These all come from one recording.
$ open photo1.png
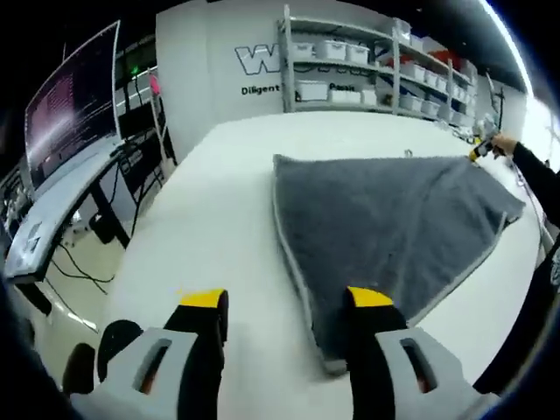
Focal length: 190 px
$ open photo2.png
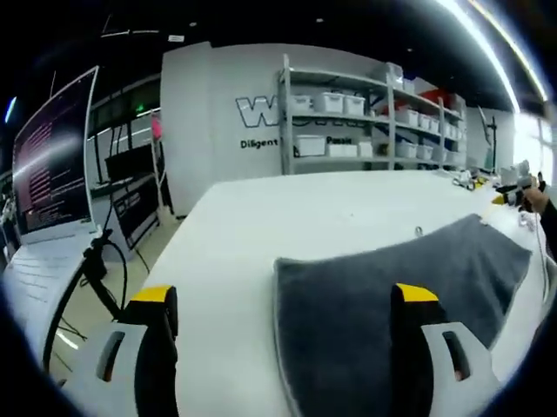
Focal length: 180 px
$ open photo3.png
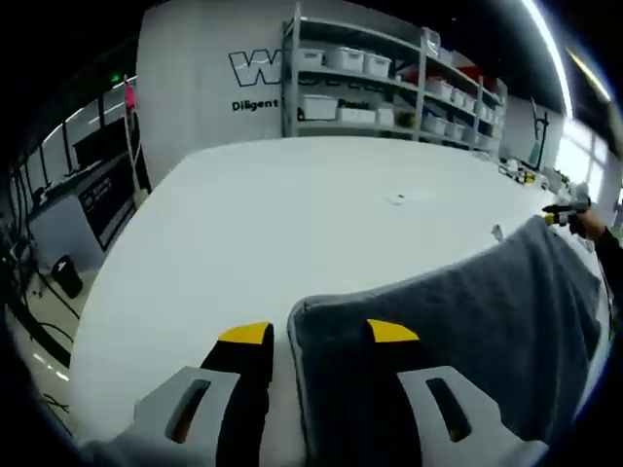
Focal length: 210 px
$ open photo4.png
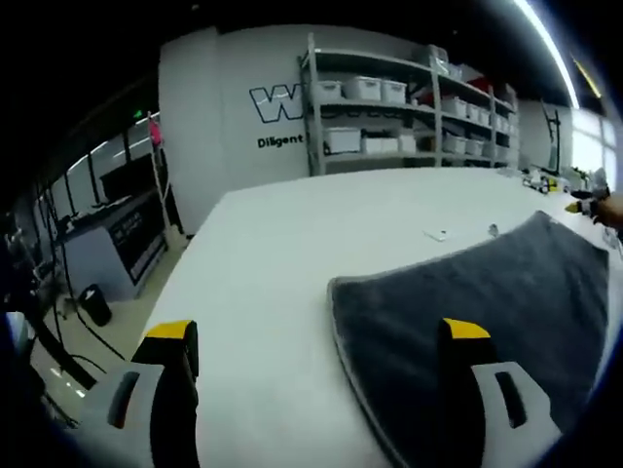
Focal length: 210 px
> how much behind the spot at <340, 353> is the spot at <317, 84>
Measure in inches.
58.9
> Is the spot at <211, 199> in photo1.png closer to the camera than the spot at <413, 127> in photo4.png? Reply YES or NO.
YES
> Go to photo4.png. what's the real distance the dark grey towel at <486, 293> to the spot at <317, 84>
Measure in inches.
84.1
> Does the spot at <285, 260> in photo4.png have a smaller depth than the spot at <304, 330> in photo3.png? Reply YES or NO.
NO
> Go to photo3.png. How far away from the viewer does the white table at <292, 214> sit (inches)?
10.7
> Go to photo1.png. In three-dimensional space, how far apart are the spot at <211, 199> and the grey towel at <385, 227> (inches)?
9.8
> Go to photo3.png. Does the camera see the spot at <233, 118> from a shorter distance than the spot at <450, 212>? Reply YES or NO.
NO
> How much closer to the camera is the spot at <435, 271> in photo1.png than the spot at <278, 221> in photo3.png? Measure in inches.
4.9
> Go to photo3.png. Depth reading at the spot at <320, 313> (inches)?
5.7
